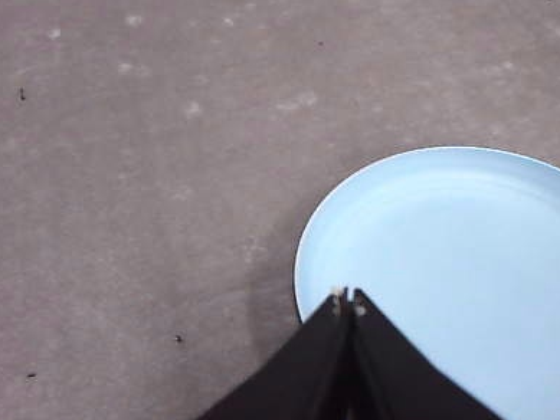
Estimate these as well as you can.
> Camera distance of the plate at column 488, row 291? Give it in millimeters. Number only.
363
> Please tell me the depth of pixel column 370, row 35 as seen from the camera. Give it in millimeters. Number only.
563
> How far off is pixel column 42, row 368 from whoever took this picture? Give it in millimeters. Number only.
355
> distance camera pixel column 172, row 341
Give it in millimeters. Number only.
361
> If you measured straight from the plate at column 488, row 291 to pixel column 547, row 331 with a ruler, what would you get? Give it in millimeters. Number only.
38
> Would you say pixel column 182, row 213 or pixel column 71, row 337 is farther from the camera?
pixel column 182, row 213
> Length of the straight line joining pixel column 124, row 377 and pixel column 42, row 368? Give it in millimeters. Number only.
43
